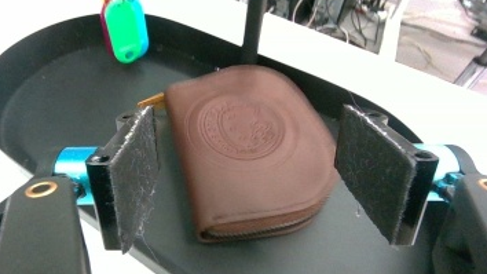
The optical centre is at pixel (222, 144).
What is the position of the brown leather zip wallet expressed in the camera frame? Axes: x right, y down, z forward. Answer in inches.
Answer:
(0.6, 0.1, 6.3)
What is the position of the green key tag in inches, measured from the camera along the axes x right, y down, z forward?
Answer:
(-2.8, -3.2, 8.3)
